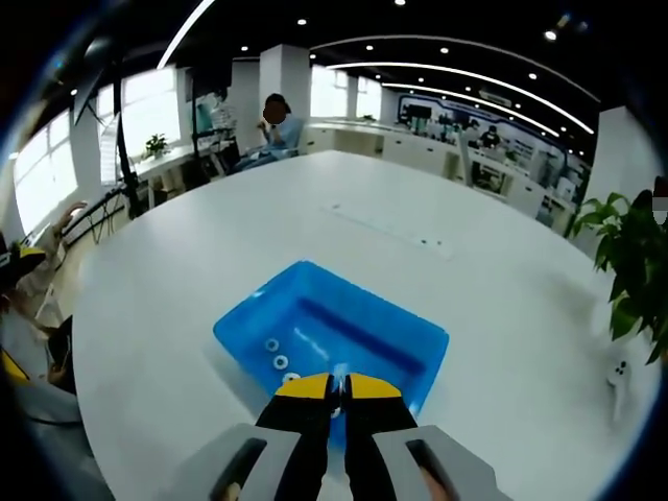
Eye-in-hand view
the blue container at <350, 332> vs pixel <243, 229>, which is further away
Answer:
Pixel <243, 229> is deeper.
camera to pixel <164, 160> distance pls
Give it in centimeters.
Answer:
It's about 146.7 cm away.
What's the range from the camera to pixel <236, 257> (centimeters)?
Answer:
That's 32.0 cm.
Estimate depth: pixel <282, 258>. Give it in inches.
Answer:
Around 12.7 in.
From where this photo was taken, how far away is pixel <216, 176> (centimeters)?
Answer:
196.7 cm.
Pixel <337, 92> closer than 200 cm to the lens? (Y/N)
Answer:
N
